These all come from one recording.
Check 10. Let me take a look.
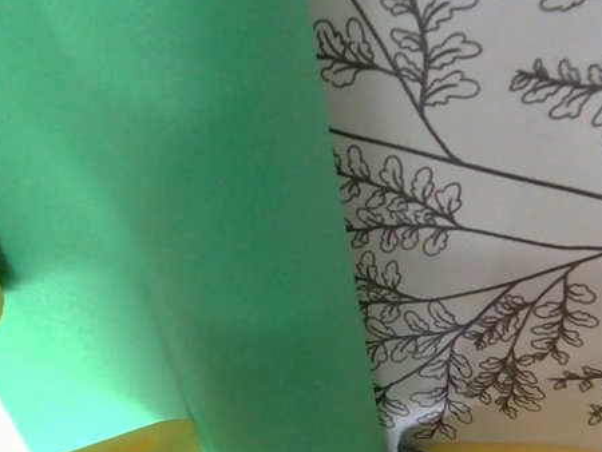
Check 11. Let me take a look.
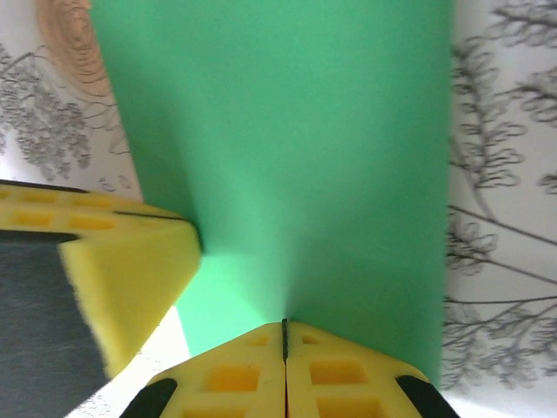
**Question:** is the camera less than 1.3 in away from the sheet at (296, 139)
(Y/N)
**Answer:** N

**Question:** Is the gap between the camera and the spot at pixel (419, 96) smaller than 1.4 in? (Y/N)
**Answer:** N

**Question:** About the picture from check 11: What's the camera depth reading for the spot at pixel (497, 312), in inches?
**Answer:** Around 2.8 in

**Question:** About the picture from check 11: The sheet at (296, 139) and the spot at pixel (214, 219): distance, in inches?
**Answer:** Around 1.4 in

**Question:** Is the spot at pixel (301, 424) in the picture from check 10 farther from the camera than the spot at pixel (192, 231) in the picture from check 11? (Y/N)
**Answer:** N

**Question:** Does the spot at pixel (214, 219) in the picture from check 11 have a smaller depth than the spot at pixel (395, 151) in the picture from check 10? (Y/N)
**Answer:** N

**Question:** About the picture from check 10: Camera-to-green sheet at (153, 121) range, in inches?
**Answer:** Around 2.5 in

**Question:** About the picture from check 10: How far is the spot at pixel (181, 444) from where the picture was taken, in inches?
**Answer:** Around 3.2 in

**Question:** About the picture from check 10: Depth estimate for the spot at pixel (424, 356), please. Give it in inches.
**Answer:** Around 2.9 in

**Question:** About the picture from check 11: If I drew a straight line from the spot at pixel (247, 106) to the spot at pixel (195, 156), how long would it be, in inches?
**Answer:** Around 0.9 in

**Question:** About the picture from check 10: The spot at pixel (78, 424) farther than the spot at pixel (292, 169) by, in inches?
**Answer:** Around 1.7 in

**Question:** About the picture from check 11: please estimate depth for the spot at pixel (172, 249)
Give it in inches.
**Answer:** Around 3.6 in

